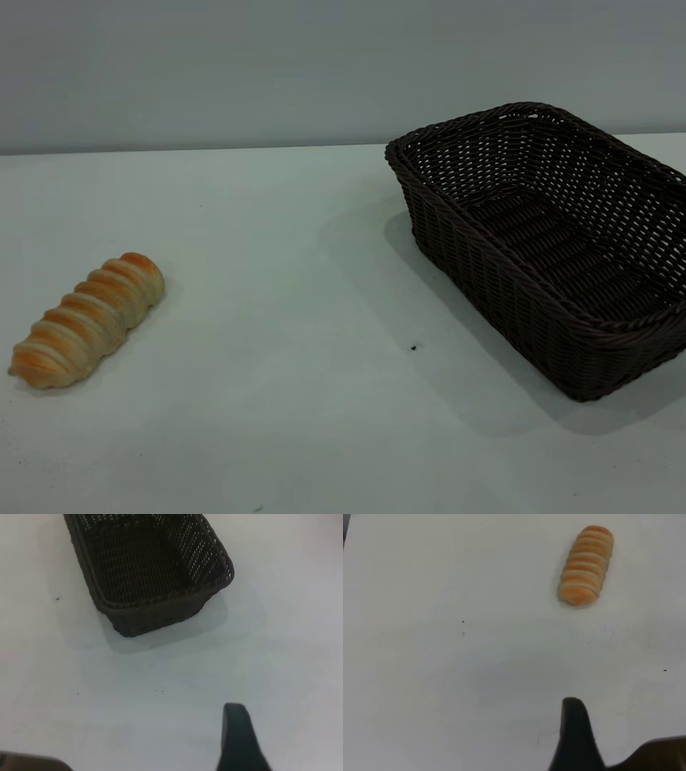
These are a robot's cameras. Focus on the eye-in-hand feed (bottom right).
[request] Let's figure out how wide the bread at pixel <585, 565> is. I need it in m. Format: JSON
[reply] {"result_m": 0.06}
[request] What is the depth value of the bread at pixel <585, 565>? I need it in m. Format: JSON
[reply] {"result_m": 0.49}
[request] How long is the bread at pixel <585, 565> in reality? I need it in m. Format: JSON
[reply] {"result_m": 0.14}
